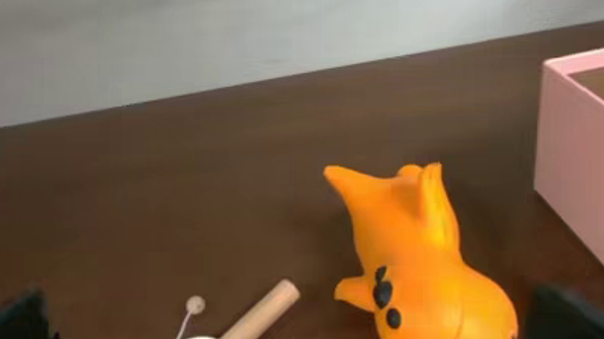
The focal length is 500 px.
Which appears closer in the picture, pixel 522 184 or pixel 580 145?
pixel 580 145

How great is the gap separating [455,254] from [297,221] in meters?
0.155

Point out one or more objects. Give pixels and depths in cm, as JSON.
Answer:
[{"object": "orange toy", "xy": [429, 289], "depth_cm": 22.9}]

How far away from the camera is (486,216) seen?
35.0 cm

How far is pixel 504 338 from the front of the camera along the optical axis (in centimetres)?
22.3

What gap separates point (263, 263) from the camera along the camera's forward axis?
350 mm

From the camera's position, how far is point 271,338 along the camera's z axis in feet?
0.977

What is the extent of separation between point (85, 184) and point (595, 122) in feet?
1.420

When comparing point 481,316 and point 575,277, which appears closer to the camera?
point 481,316

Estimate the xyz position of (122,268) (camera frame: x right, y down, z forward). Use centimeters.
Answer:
(-13.5, 7.4, 37.4)

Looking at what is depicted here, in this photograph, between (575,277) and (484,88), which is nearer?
(575,277)

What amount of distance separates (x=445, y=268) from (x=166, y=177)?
30.8cm

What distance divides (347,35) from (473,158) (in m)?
0.257

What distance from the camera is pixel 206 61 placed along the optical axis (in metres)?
0.609

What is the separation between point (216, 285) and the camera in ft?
1.120

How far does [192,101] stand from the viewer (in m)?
0.611

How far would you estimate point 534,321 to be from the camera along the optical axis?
95 mm

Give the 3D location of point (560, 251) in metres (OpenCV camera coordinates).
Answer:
(0.161, 0.051, 0.313)
